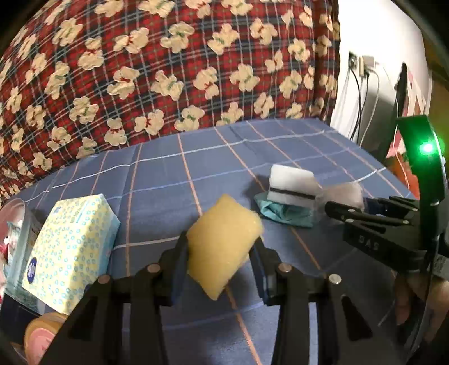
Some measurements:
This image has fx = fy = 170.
the yellow sponge width across: 43mm
camera range to the yellow sponge: 103mm
